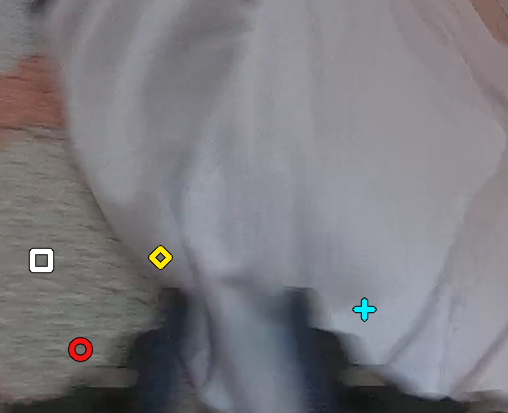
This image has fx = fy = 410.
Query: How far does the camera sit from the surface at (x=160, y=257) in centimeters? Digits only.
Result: 11.9
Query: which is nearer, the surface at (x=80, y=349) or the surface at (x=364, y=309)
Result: surface at (x=80, y=349)
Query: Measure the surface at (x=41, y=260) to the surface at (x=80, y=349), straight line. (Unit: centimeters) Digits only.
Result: 3.1
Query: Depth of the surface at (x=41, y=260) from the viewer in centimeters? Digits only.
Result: 11.6
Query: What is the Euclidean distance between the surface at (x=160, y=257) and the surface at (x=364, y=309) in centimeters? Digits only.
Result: 8.0
